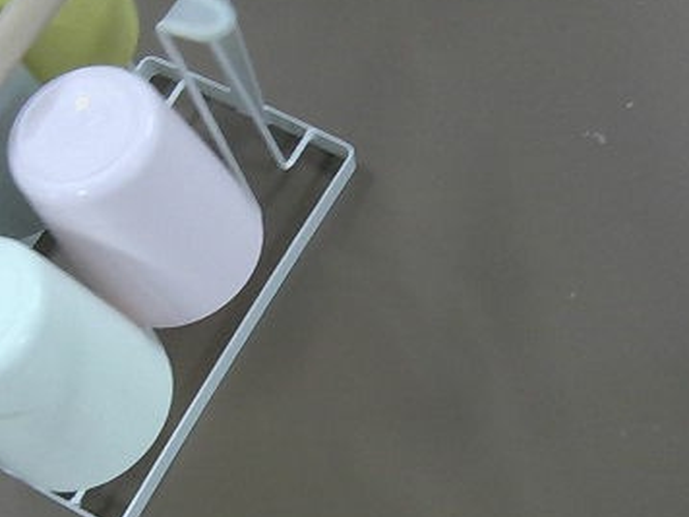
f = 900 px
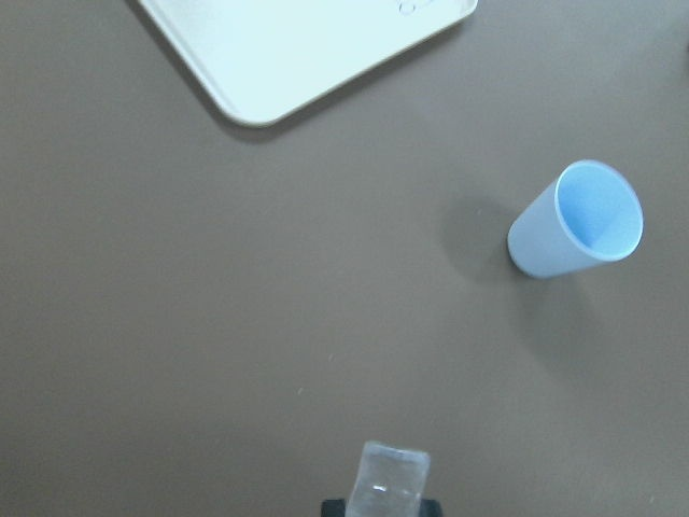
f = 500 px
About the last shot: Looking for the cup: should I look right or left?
right
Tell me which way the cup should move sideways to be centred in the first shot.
right
